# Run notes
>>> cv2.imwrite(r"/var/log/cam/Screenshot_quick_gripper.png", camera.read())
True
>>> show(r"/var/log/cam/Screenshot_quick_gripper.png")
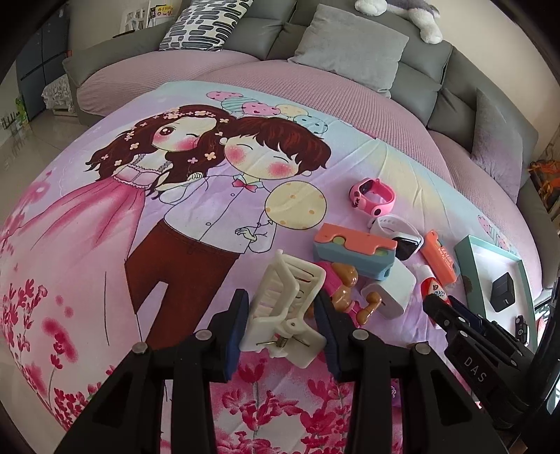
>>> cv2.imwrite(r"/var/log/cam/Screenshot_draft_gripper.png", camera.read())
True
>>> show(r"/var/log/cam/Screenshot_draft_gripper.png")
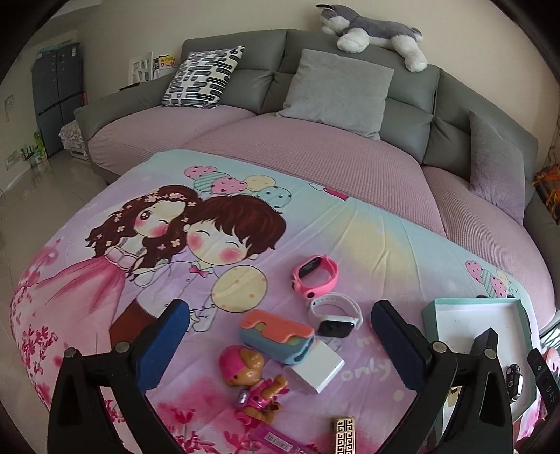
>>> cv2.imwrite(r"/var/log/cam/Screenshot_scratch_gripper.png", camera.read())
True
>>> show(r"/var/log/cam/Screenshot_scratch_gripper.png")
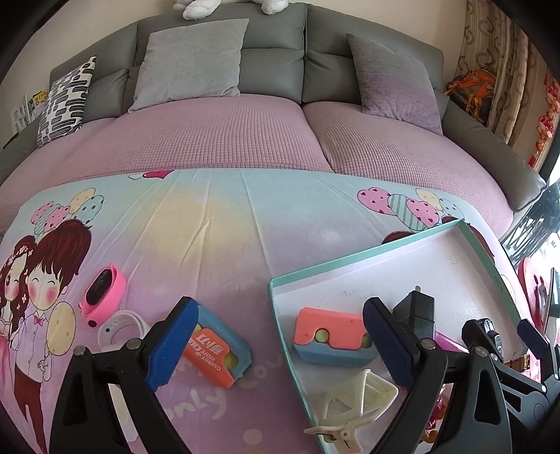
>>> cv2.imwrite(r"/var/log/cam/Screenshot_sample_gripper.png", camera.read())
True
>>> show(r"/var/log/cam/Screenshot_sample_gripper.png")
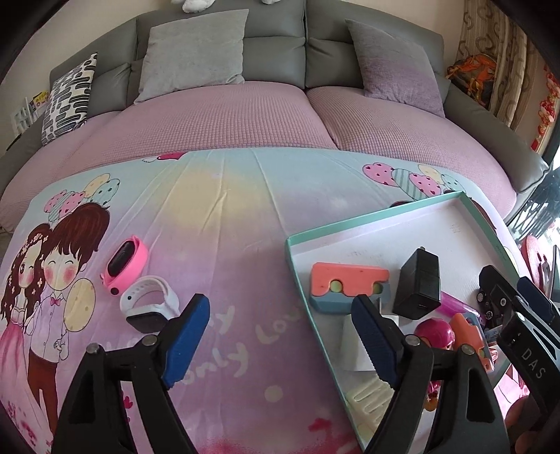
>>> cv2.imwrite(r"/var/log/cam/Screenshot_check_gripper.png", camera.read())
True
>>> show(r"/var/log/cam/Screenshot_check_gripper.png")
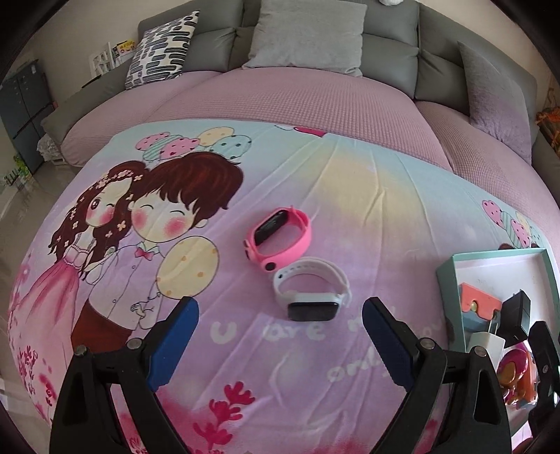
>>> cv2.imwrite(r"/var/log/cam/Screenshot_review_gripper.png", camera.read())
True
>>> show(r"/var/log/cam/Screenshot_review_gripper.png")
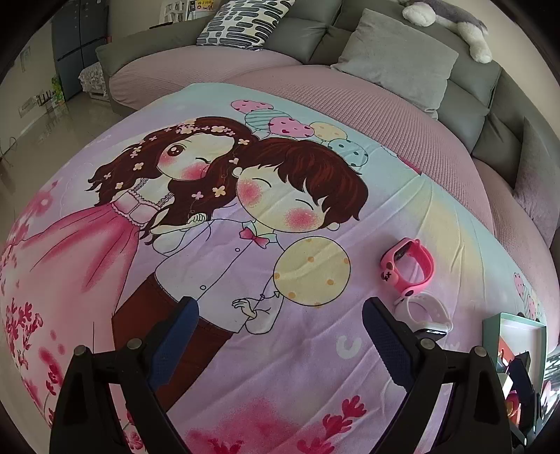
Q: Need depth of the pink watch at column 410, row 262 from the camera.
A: 19.0 cm
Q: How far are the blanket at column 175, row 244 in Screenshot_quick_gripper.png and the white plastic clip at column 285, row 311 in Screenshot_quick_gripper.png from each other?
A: 11.8 cm
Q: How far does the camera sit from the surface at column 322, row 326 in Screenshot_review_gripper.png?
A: 15.3 cm
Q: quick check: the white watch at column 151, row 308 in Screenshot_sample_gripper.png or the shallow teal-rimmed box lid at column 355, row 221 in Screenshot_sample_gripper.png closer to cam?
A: the white watch
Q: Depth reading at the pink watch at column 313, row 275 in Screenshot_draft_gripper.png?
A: 26.4 cm
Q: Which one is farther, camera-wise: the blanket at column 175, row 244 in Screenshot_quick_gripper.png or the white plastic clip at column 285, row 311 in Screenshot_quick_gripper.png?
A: the blanket
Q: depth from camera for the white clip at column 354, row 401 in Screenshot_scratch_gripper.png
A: 9.3 cm
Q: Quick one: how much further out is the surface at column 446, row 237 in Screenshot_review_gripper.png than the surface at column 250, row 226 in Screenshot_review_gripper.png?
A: 3.1 cm
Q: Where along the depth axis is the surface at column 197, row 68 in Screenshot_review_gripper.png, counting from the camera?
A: 45.8 cm
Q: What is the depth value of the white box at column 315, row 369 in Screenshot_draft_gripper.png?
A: 16.7 cm
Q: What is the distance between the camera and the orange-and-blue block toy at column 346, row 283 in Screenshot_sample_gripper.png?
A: 16.4 cm
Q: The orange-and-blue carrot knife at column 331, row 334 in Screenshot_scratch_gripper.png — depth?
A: 14.5 cm
